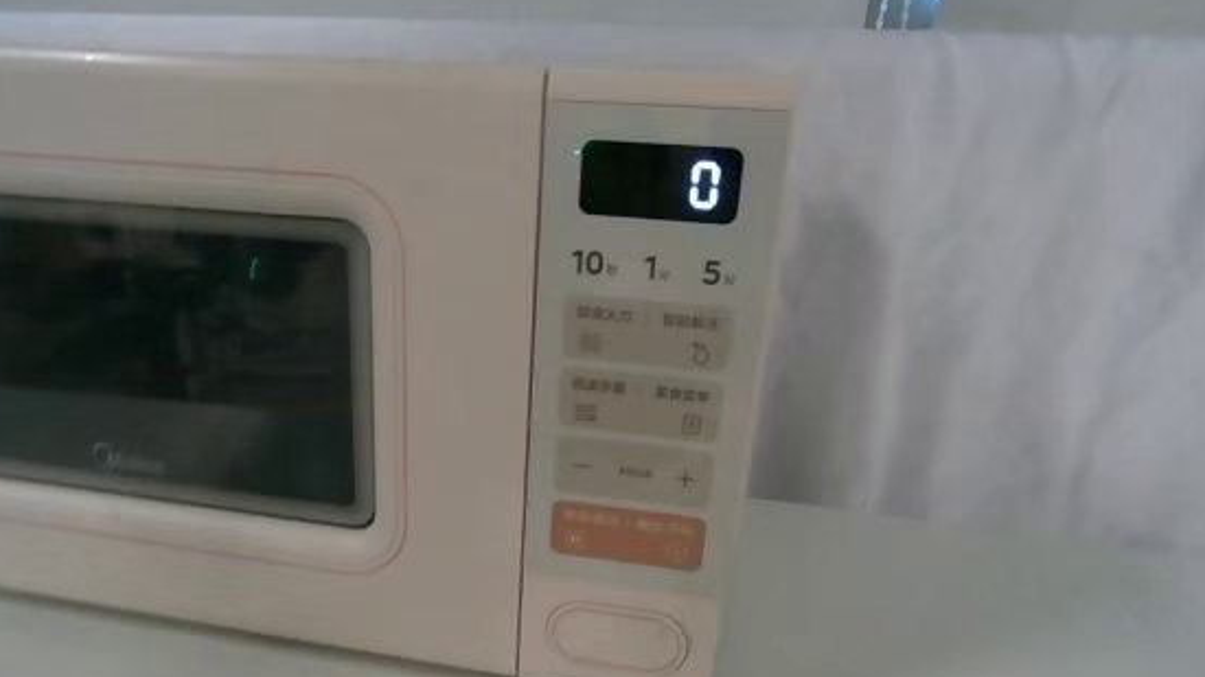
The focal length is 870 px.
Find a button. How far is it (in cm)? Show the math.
Pixel: (612, 638)
Opposite edges: (546, 630), (690, 648)
Size in pixels = √((690 - 546)² + (648 - 630)²) = 145 px
True size ≈ 5.9 cm
Depth = focal length · true size / size in pixels = 870 · 5.9 / 145 = 35.4 cm
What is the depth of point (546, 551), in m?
0.343
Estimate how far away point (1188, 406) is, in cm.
59.7
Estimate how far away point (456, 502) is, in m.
0.344
